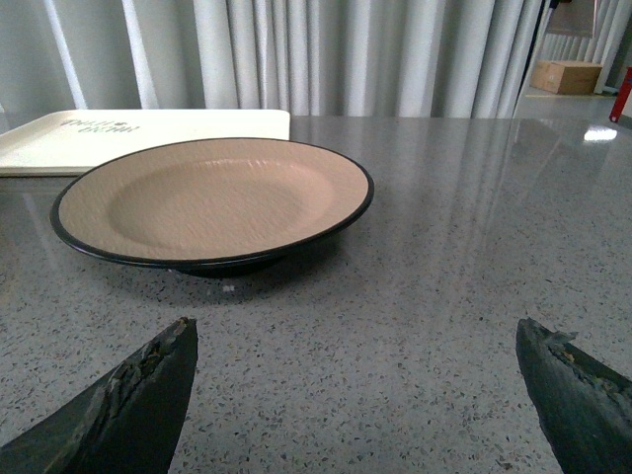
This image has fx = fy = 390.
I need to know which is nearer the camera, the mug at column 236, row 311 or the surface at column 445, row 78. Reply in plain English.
I can't answer that: there isn't a mug in the photo.

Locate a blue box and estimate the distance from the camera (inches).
I'd need a view that shows the blue box, and this one doesn't.

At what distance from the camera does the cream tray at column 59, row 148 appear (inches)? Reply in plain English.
Somewhere near 20.0in.

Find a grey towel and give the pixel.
This image doesn't seem to have a grey towel in it.

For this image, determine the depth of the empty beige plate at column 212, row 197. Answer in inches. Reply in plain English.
Its depth is about 13.0in.

